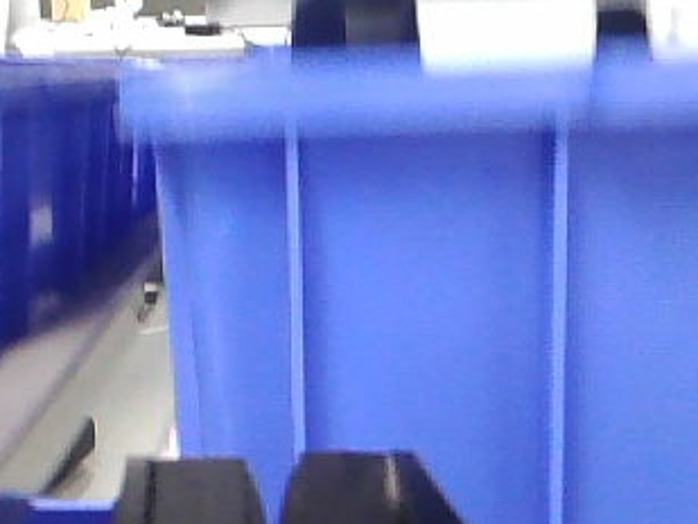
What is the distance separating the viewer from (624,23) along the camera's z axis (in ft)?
0.963

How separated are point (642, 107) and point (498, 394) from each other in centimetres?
8.5

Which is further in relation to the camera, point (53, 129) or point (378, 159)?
point (53, 129)

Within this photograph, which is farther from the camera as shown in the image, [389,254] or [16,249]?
[16,249]

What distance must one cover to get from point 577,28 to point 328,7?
0.066 metres

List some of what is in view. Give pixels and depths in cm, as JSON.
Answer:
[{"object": "blue bin", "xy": [572, 335], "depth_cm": 29.4}]

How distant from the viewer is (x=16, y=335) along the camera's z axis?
591 mm

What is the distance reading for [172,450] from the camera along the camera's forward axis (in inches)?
19.27

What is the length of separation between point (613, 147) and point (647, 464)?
86mm

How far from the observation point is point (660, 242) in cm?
28.7

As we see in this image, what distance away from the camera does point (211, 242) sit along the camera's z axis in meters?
0.286

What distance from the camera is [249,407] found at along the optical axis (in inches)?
11.82

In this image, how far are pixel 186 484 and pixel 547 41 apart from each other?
203mm

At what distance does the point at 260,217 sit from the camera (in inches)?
11.16

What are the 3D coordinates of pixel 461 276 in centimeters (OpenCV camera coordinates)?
(2.9, 0.4, 29.0)

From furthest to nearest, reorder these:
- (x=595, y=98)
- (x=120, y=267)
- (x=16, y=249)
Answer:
(x=120, y=267), (x=16, y=249), (x=595, y=98)

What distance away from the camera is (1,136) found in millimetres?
536

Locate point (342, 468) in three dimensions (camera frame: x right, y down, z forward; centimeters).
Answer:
(-0.1, 2.0, 11.1)
